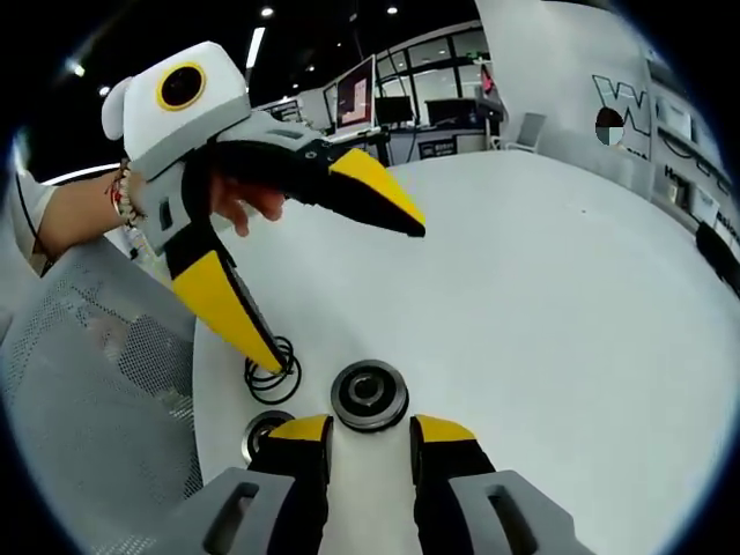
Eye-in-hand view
Let me know the depth of the spot at (x=426, y=426). Give it in m. Format: JSON
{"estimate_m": 0.090}
Estimate the distance from the camera to the spot at (x=197, y=320). Give it in m. Format: JSON
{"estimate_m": 0.228}
What's the depth of the spot at (x=525, y=273) in this frame, in m? Format: JSON
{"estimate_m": 0.203}
what's the real distance the spot at (x=474, y=132) to the spot at (x=480, y=368)
Give it in m. Format: JSON
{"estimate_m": 2.272}
How far apart are the spot at (x=204, y=409) and the spot at (x=426, y=426) in real space, point to point, in m? Format: JSON
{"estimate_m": 0.167}
In terms of distance from the camera, does the spot at (x=474, y=132) exceed the spot at (x=204, y=409)? Format: JSON
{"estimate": true}
between the spot at (x=519, y=111) and the spot at (x=480, y=368) which is further from camera
Format: JSON
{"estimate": "spot at (x=519, y=111)"}
